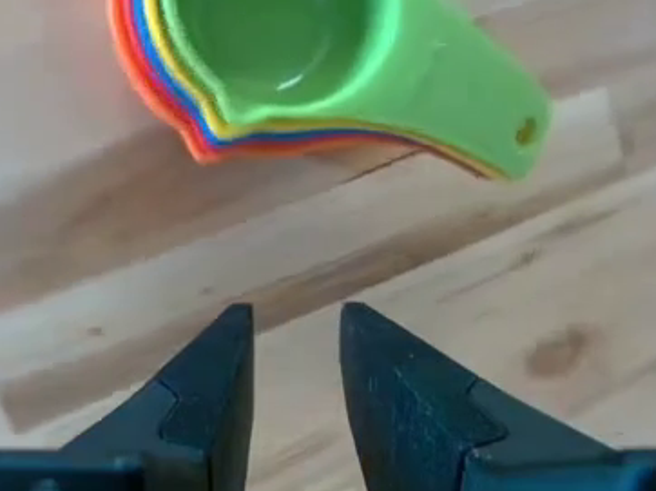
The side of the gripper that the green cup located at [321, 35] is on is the right.
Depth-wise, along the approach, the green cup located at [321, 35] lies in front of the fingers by 9 cm.
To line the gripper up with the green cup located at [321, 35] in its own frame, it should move 1 cm to the right and 5 cm up.
